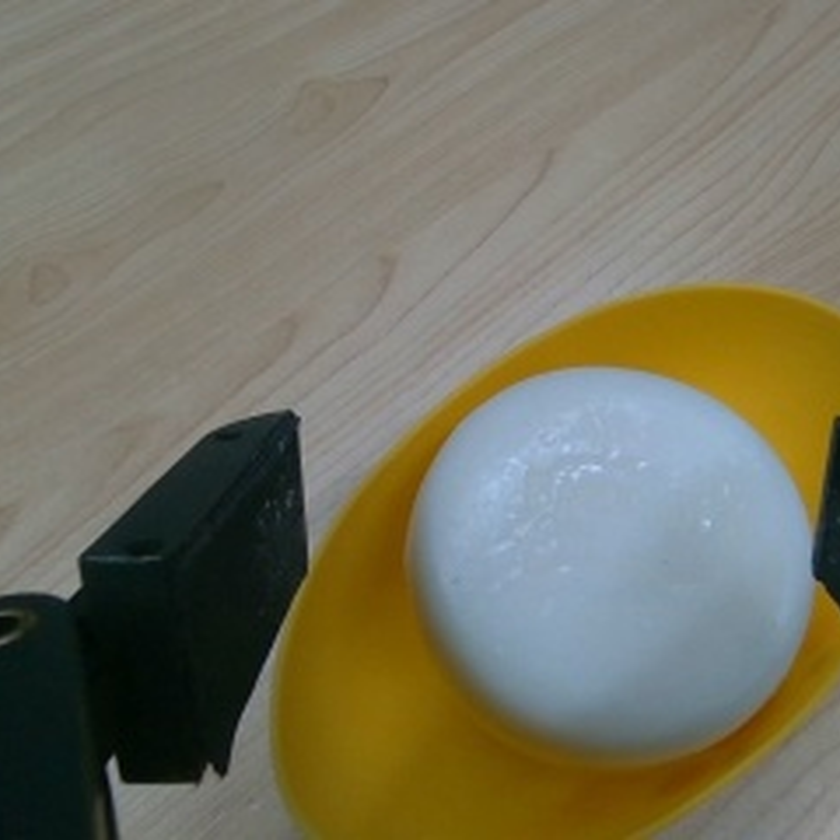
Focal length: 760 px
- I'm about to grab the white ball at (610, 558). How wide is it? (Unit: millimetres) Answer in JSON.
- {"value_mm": 60}
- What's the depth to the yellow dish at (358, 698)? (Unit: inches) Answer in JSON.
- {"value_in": 4.9}
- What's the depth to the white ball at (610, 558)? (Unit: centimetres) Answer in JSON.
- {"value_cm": 11.3}
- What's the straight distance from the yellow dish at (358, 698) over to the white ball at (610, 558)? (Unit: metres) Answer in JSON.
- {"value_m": 0.048}
